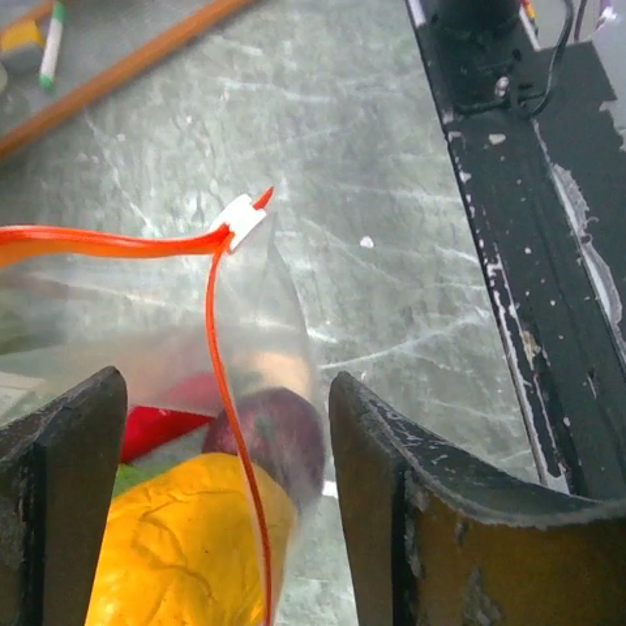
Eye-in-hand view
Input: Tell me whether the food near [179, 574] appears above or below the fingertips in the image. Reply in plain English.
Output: In the image, the food near [179, 574] is below the fingertips.
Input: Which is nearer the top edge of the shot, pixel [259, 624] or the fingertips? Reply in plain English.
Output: The fingertips are closer to the top edge than pixel [259, 624].
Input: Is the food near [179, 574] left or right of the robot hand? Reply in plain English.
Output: I'm going with left.
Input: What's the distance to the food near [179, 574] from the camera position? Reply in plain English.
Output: Roughly 6.5 inches from the viewpoint.
